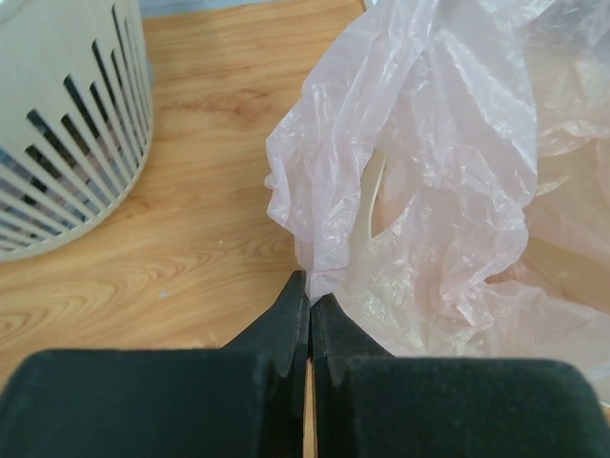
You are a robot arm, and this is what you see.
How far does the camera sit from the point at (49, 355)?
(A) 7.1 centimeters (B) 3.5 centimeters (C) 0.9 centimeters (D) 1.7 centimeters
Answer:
B
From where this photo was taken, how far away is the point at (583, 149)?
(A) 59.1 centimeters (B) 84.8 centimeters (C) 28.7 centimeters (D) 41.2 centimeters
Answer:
C
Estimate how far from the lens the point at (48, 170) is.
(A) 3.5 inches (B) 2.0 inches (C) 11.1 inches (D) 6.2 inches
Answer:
C
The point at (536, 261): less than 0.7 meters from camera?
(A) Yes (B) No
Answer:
A
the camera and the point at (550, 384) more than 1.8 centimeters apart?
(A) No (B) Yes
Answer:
B
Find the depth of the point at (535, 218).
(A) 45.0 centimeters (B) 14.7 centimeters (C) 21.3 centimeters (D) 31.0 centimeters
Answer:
D
